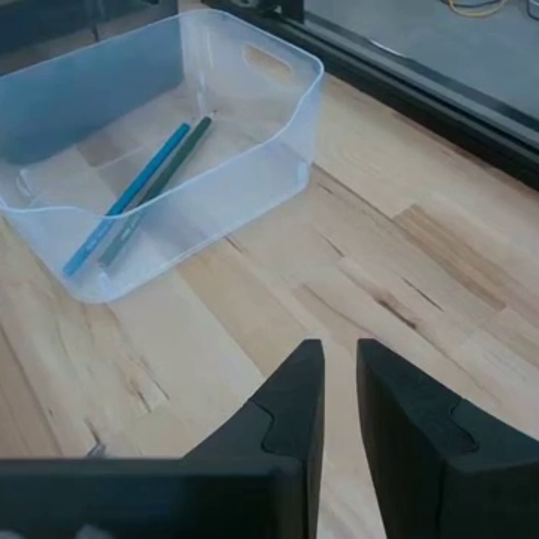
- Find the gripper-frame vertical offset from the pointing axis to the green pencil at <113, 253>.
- down by 0.026 m
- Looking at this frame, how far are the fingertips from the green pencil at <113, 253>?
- roughly 0.187 m
